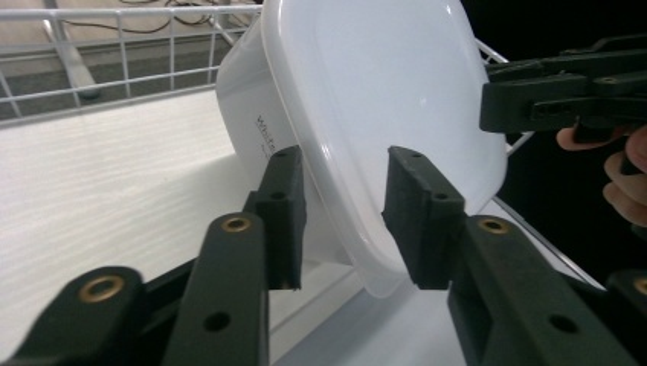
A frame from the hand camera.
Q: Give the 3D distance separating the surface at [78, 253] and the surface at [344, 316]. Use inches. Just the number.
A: 10.7
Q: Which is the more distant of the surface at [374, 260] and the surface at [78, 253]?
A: surface at [78, 253]
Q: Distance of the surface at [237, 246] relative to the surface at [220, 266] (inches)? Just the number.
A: 0.3
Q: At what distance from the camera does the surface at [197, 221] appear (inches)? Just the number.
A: 14.6
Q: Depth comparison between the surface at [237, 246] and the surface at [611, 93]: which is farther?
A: surface at [611, 93]
